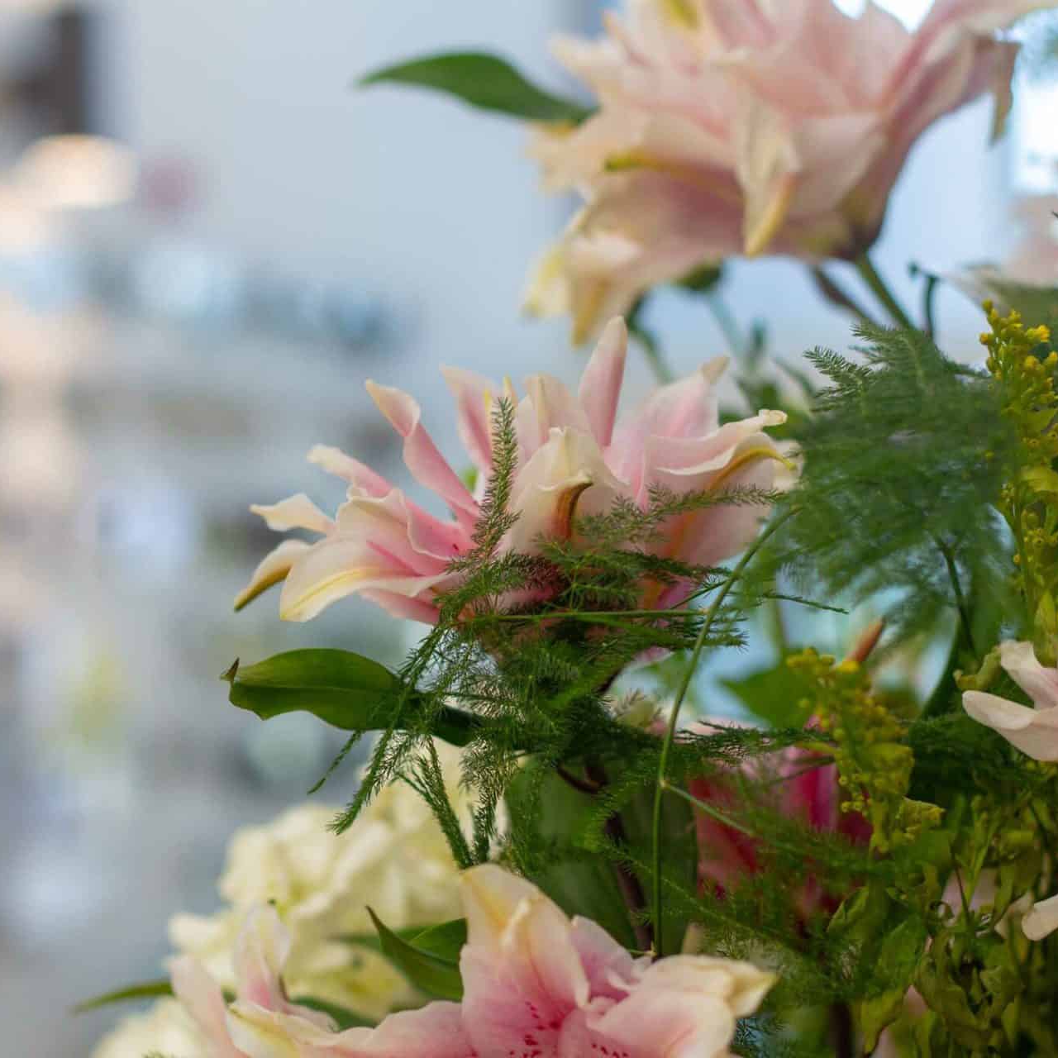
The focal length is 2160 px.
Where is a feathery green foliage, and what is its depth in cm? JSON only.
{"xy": [900, 484], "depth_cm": 54.0}
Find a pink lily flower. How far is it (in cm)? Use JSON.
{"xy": [545, 483], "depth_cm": 57.7}
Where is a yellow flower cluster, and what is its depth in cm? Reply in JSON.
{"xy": [1036, 469], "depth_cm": 55.0}
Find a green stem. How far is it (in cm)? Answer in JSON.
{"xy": [674, 725], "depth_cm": 57.6}
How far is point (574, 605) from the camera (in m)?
0.591
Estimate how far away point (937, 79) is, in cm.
80.1
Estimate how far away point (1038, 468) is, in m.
0.551
